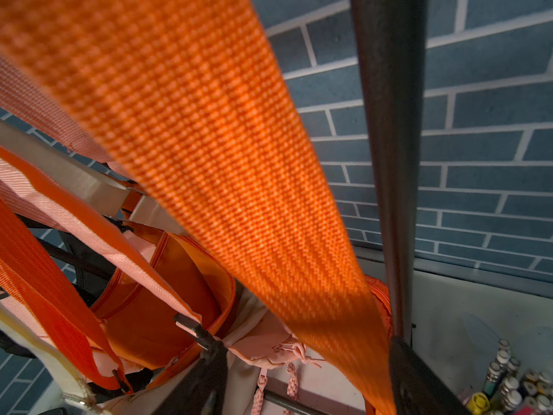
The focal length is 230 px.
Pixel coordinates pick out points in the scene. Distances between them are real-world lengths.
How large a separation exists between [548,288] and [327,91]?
42.4 centimetres

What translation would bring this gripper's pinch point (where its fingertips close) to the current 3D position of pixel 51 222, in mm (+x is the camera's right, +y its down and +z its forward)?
(-172, -43, 94)

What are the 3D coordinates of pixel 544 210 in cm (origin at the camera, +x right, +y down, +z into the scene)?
(30.6, 0.2, 23.2)

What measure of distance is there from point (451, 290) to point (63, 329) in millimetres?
493

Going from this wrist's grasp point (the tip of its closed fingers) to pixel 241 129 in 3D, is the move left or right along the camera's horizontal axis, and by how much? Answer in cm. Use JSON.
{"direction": "left", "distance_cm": 1.9}

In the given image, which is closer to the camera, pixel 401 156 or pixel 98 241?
pixel 401 156

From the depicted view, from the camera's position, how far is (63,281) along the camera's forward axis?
24.5 centimetres

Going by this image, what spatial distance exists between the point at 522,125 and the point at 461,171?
6.8 cm

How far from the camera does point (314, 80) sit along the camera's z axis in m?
0.259

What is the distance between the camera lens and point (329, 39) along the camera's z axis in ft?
0.730

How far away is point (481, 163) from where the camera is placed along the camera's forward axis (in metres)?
0.230

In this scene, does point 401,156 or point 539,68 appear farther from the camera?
point 539,68

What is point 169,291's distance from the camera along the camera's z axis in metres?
0.224

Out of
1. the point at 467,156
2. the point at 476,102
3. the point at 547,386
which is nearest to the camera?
the point at 547,386

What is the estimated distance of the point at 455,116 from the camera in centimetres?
21.1

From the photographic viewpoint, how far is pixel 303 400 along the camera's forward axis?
0.359 metres

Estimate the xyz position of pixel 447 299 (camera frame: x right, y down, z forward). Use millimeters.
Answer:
(280, 140, 346)

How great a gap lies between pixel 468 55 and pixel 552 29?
0.154ft

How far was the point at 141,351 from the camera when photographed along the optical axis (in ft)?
1.039

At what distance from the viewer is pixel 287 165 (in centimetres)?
6.1

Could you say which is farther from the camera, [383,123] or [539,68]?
[539,68]

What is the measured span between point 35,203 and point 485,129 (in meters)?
0.362

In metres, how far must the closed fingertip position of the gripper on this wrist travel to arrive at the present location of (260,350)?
0.282

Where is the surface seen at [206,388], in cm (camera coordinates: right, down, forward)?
(-2.2, 5.5, 7.7)

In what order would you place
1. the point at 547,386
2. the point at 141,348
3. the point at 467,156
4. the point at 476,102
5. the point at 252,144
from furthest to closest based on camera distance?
the point at 141,348
the point at 467,156
the point at 476,102
the point at 547,386
the point at 252,144

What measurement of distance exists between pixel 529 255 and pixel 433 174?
191mm

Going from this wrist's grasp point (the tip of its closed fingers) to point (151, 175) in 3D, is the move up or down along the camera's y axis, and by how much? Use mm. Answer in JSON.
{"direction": "up", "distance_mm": 60}
